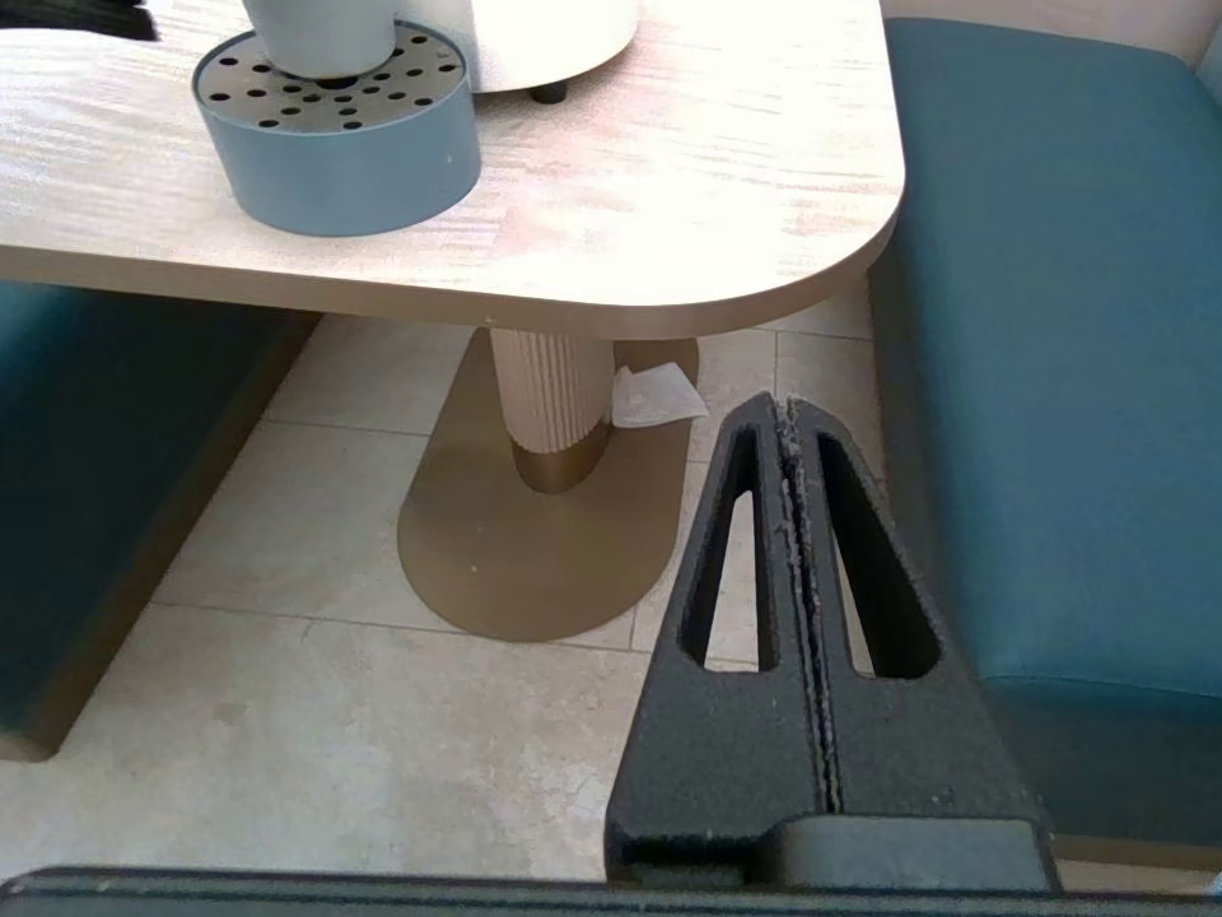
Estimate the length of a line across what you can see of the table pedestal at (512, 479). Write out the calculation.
Real span ≈ 37.9 cm
Edge pixels: (419, 468), (680, 499)
Span in the image = sqrt((680 - 419)^2 + (499 - 468)^2) = 263 px
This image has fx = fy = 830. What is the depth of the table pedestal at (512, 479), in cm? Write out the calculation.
Depth = focal length * real span / span in the image = 830 * 37.9 / 263 = 119.6 cm
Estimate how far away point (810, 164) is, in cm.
44.1
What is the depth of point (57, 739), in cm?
89.5
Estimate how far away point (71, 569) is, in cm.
86.1
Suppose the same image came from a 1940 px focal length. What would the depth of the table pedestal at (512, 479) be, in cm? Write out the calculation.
Depth = focal length * real span / span in the image = 1940 * 37.9 / 263 = 279.6 cm
